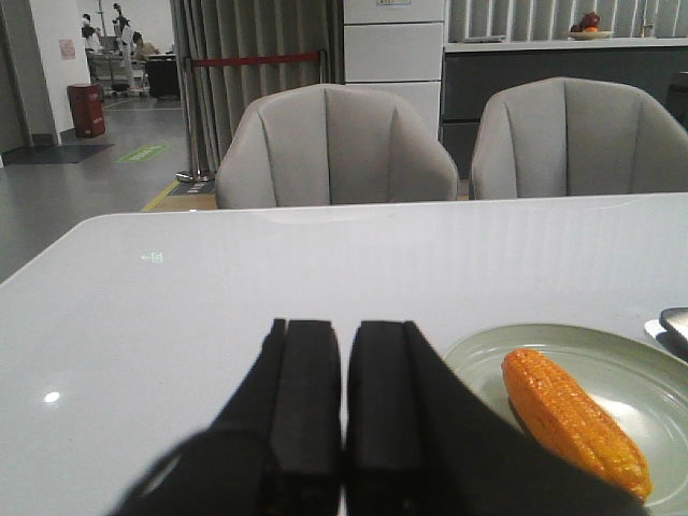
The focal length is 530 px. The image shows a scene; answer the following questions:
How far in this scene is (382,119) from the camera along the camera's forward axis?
1.124 meters

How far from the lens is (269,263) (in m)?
0.665

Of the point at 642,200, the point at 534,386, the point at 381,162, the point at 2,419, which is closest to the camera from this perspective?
the point at 534,386

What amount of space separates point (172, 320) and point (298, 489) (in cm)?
49.8

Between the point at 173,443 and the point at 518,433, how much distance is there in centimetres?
35.4

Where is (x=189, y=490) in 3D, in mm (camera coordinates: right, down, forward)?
(-18, 30, 63)

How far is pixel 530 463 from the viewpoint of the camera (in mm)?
67

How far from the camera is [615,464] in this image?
11.29 inches

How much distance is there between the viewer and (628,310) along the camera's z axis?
531 mm

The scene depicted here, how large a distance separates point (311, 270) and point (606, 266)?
35.1 cm

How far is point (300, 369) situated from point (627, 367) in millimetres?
409

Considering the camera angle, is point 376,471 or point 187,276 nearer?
point 376,471

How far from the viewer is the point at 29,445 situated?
376mm

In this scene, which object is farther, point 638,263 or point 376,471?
point 638,263

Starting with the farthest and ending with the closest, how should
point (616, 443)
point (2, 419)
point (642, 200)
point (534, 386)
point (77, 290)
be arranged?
point (642, 200), point (77, 290), point (2, 419), point (534, 386), point (616, 443)

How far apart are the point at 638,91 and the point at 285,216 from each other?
838 millimetres

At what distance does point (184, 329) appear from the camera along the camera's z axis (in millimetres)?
521

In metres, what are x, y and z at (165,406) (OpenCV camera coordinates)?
(-0.139, 0.134, 0.412)

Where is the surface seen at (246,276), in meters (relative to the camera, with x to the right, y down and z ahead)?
(-0.117, 0.051, 0.630)

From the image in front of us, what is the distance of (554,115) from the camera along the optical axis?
1.171 metres

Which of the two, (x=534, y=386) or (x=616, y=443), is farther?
(x=534, y=386)

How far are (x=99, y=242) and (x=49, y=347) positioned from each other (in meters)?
0.276

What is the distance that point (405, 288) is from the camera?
1.938ft
